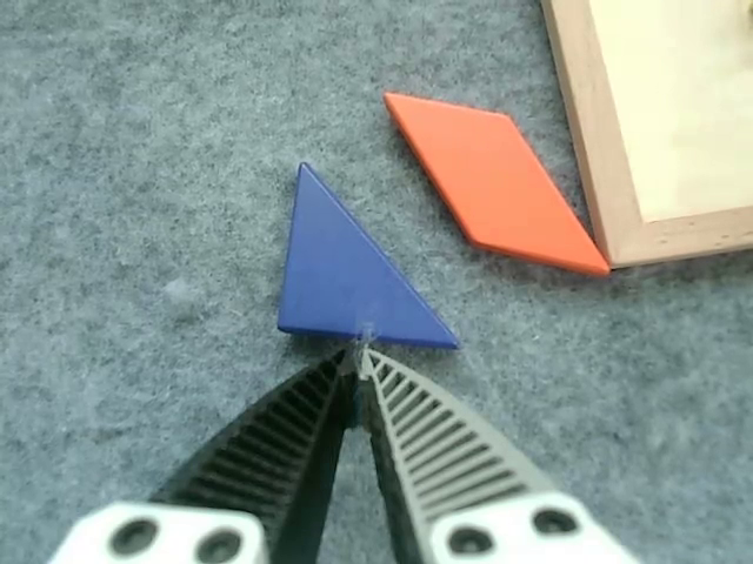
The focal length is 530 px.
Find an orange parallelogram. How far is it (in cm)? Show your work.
Position in the image: (494, 182)
Edge pixels: (452, 213), (535, 157)
Span in pixels = sqrt((535 - 452)^2 + (213 - 157)^2) = 100 px
True span: about 2.5 cm
Depth = focal length * true span / span in pixels = 530 * 2.5 / 100 = 13.2 cm
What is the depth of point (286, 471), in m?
0.090
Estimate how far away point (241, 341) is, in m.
0.144
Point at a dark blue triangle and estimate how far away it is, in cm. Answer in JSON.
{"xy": [347, 282], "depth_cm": 13.3}
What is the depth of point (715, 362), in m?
0.131
